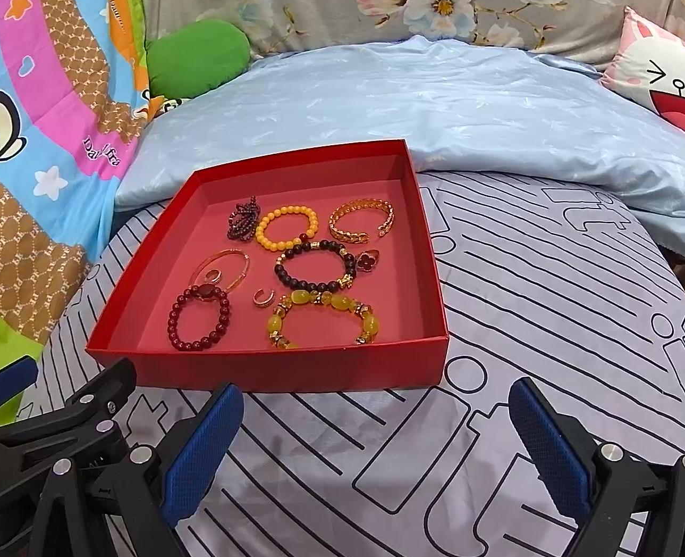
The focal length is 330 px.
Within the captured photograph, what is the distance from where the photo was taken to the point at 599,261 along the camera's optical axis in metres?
0.219

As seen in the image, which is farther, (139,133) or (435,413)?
(139,133)

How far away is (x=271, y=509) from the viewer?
0.142m

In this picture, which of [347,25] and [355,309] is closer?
[355,309]

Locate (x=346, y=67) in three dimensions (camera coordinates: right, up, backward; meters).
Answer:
(-0.003, 0.514, -0.685)

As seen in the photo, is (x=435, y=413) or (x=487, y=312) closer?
(x=435, y=413)

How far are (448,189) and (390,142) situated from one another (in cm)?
7.5

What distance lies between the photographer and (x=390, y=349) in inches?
5.81

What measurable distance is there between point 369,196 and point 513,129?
0.217 meters

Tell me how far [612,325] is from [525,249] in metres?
0.097

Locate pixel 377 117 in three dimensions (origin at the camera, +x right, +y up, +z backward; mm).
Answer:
(42, 215, -402)

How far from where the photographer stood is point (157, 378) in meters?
0.191

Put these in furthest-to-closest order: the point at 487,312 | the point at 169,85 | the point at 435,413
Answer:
1. the point at 169,85
2. the point at 487,312
3. the point at 435,413

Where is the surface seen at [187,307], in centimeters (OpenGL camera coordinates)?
(-13.1, -2.3, -25.6)

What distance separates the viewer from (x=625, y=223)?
0.252 metres

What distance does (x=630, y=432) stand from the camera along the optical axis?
0.123 meters

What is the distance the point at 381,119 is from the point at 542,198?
0.743ft

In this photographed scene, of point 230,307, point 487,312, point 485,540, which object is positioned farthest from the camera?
point 230,307

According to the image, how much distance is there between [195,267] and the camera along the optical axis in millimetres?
291

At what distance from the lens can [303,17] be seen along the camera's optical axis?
78.9 cm

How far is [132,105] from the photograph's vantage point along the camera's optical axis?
563 mm

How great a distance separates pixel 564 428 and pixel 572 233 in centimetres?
25.0
